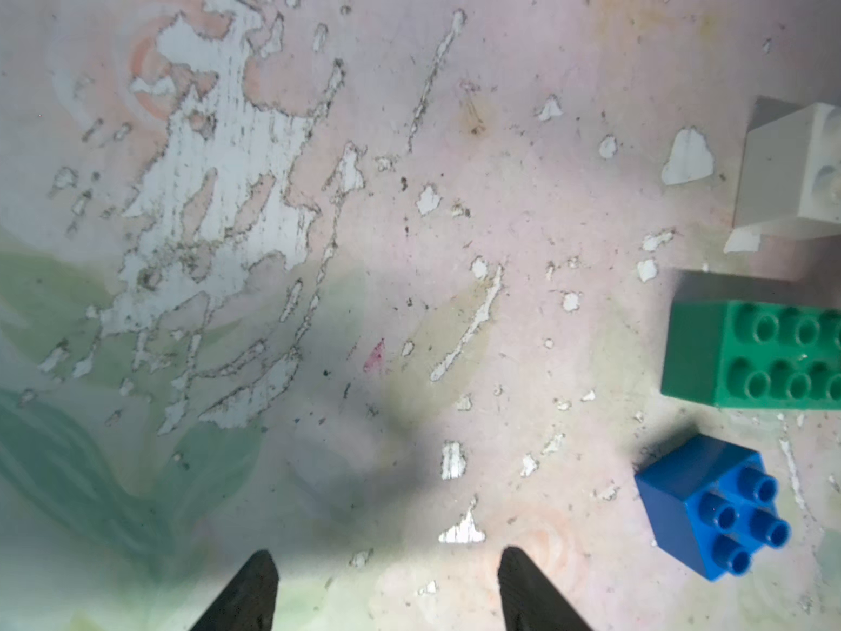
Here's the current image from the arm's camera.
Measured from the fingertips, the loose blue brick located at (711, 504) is 103 mm away.
